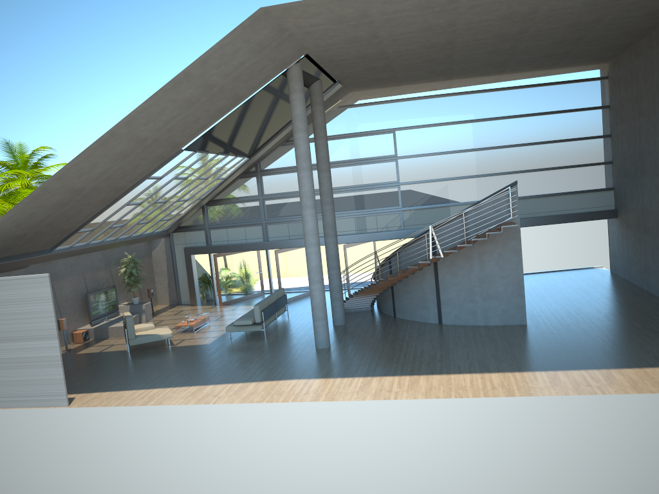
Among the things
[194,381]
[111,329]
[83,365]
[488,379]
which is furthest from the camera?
[111,329]

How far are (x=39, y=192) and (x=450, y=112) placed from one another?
518 inches

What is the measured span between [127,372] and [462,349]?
7.93 meters

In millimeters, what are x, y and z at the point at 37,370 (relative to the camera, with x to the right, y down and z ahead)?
(-5993, 2544, 11719)

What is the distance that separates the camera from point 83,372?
14.2 metres

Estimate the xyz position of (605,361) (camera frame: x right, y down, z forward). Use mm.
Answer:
(5385, 2238, 11119)

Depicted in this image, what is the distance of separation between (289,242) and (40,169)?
476 inches

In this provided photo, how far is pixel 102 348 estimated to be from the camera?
16438 mm

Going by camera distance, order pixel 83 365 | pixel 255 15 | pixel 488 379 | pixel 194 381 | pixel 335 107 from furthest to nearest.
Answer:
pixel 335 107 > pixel 83 365 > pixel 194 381 > pixel 488 379 > pixel 255 15

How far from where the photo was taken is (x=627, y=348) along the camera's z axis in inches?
463

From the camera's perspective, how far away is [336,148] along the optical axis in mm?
19879

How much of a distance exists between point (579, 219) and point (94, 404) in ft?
51.9

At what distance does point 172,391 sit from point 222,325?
235 inches

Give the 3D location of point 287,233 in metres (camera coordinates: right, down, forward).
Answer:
(-1.50, -0.50, 20.61)

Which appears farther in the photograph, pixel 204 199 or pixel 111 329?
pixel 204 199

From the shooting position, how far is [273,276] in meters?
28.0

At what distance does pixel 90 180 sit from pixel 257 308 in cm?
560

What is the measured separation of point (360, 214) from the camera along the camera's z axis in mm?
19923

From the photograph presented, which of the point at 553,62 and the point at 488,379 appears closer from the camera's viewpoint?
the point at 488,379

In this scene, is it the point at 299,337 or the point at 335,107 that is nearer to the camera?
the point at 299,337

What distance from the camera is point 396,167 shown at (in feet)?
64.4

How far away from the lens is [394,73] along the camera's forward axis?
55.4ft

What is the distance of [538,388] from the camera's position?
1012cm
